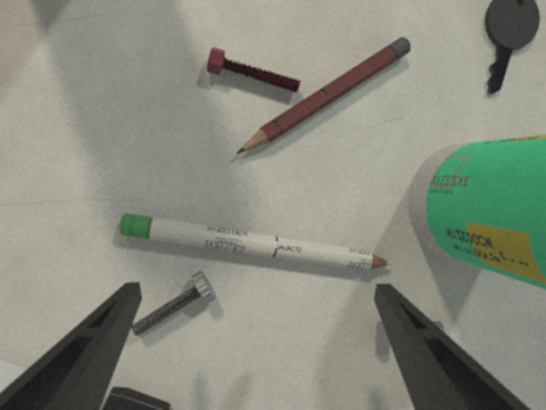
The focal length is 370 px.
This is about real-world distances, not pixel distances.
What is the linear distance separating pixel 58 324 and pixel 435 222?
172 millimetres

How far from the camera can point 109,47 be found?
15.3cm

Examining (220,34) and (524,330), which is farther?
(524,330)

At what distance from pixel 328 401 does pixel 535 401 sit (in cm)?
12.0

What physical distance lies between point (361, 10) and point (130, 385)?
0.203 meters

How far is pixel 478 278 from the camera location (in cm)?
19.6

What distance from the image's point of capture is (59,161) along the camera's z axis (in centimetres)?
15.3

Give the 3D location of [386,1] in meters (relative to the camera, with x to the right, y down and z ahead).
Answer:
(0.052, -0.095, 0.174)

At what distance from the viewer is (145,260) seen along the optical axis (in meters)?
0.163

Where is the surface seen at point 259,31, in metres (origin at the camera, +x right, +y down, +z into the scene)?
(-0.006, -0.077, 0.164)

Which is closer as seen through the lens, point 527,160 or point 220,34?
point 527,160

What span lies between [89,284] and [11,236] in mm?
37

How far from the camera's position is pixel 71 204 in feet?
0.508

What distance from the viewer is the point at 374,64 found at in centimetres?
16.8

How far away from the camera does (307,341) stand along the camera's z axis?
0.181 metres

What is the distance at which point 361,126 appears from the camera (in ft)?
0.581
